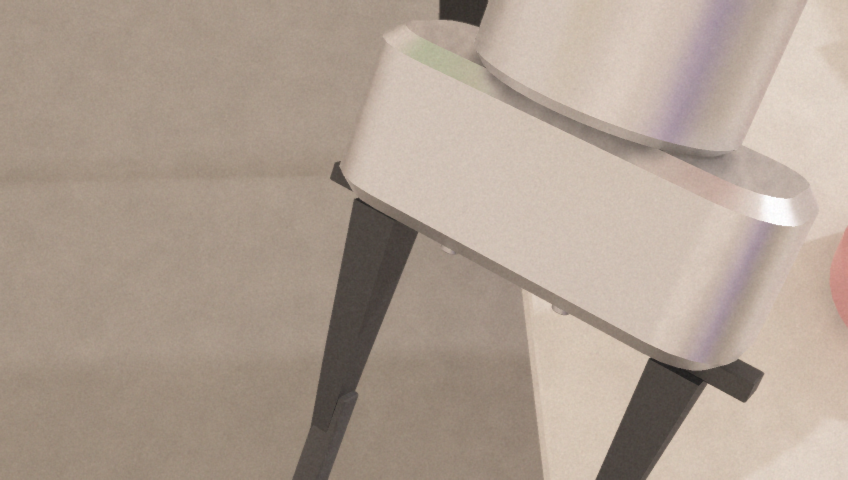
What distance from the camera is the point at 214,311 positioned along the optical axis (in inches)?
64.94

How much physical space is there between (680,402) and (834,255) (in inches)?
19.98

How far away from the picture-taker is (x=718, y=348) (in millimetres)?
289

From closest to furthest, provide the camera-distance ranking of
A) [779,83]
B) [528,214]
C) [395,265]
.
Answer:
[528,214]
[395,265]
[779,83]

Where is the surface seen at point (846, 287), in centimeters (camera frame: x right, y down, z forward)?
(25.7, 2.9, 73.6)

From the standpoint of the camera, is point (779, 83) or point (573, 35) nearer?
point (573, 35)

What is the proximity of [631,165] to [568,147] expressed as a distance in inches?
0.64

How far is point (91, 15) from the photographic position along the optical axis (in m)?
2.023

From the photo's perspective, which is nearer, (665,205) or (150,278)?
(665,205)

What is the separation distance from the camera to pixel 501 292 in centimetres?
167.2

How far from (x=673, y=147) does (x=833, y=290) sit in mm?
516

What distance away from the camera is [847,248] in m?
0.746

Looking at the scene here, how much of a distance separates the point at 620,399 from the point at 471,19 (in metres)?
0.941

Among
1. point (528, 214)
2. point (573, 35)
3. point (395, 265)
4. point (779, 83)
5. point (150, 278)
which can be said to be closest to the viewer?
point (573, 35)

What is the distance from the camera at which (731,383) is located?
0.304 m

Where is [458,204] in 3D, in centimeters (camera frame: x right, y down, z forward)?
(0.9, -0.9, 30.7)

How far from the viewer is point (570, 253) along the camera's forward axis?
29.4cm

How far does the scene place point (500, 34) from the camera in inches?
11.48

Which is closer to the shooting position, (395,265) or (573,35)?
(573,35)

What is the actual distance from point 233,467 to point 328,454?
3.840ft

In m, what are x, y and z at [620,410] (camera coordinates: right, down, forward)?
(0.116, 0.100, 0.712)

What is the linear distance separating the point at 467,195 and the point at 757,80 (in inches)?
2.97

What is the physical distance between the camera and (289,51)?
6.468 ft
